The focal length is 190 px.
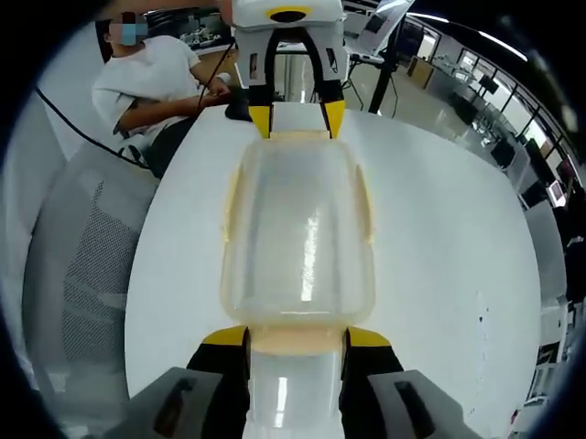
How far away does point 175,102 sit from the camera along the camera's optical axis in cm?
48.4

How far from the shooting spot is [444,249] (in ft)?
0.821

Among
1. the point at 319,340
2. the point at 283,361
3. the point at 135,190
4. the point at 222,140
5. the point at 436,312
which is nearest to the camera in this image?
the point at 319,340

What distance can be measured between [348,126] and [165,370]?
0.537 m

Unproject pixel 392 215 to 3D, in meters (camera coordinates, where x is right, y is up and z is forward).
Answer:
(0.152, 0.031, 0.269)

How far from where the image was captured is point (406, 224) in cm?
26.4

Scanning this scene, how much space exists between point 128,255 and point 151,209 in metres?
0.087

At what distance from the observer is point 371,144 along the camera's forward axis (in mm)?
336

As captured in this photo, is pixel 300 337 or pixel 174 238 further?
pixel 174 238

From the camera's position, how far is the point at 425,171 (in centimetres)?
32.0

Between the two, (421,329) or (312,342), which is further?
(421,329)

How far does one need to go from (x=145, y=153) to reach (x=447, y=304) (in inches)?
36.57

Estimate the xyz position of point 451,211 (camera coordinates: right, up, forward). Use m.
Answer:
(0.311, 0.047, 0.284)

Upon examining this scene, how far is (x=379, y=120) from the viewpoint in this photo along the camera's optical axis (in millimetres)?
384

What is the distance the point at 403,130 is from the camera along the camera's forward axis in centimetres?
37.8

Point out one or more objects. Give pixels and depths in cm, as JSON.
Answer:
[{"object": "round white table", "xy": [439, 256], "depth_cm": 24.5}]

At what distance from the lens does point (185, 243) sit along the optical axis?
9.25 inches

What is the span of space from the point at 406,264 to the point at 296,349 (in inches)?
8.11
